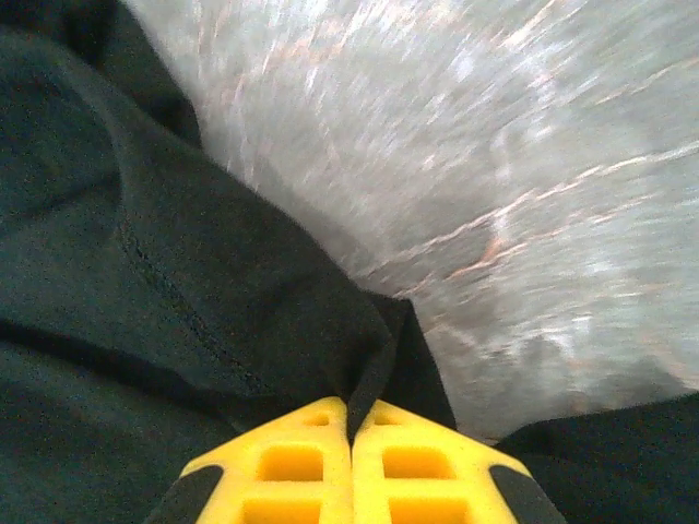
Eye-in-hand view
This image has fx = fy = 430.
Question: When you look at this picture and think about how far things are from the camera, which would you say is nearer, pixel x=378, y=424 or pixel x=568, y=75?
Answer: pixel x=378, y=424

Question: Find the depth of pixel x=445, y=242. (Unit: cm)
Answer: 11.0 centimetres

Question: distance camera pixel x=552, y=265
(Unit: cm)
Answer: 10.5 centimetres

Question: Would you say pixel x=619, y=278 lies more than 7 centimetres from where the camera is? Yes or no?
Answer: yes

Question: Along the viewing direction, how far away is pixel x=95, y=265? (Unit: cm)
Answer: 11.6 centimetres

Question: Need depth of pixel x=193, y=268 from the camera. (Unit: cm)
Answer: 9.9 centimetres

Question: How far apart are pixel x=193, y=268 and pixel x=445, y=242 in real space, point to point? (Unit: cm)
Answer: 6.2 centimetres

